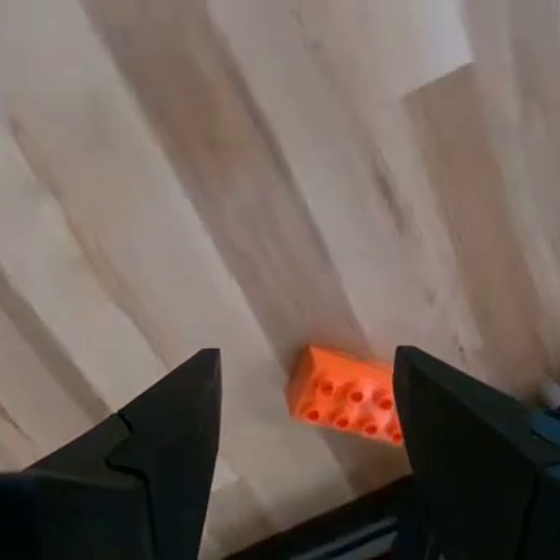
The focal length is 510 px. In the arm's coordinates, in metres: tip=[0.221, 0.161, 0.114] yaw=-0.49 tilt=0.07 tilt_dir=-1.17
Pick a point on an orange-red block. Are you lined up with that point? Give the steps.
Orange-red block: pixel (347, 395)
Where the gripper would land: (274, 210)
Error right in the picture ≈ 0.035 m
Error up in the picture ≈ -0.088 m
Picture right, in the arm's axes = (cos(yaw), sin(yaw)) = (cos(-0.49), sin(-0.49)) = (0.882, -0.471)
Picture up, in the arm's axes = (-sin(yaw), cos(yaw)) = (0.471, 0.882)
Move = error right × picture right + error up × picture up = 0.035 × (0.882, -0.471) + (-0.088) × (0.471, 0.882) = (-0.011, -0.094) m
Goal = tip + move = (0.221, 0.161) + (-0.011, -0.094) = (0.210, 0.067) m
Length of the move = √((-0.011)² + (-0.094)²) = 0.095 m
Lined up (within 0.02 m)? 0.095 ≥ 0.02, so no
